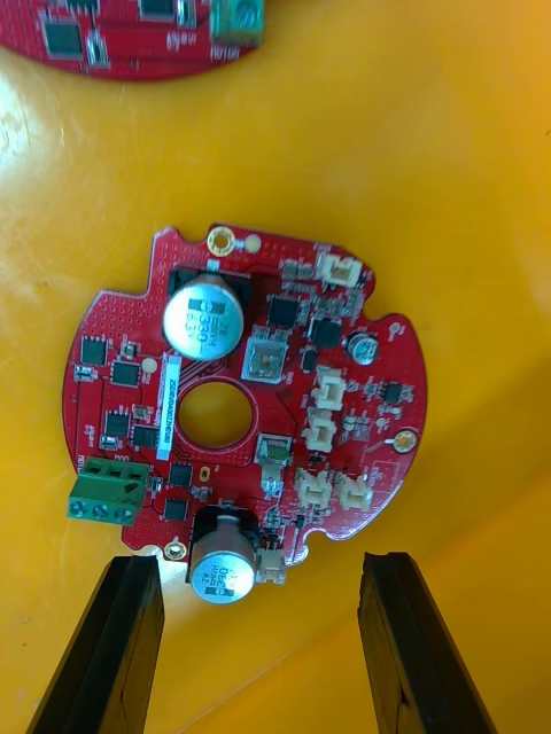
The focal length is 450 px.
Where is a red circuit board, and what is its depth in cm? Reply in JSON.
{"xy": [367, 447], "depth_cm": 11.9}
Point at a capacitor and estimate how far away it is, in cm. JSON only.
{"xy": [207, 317], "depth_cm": 8.8}
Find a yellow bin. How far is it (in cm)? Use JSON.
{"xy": [436, 149], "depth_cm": 11.2}
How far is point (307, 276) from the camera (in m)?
0.103
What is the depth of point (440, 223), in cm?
11.8
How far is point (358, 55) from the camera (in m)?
0.100
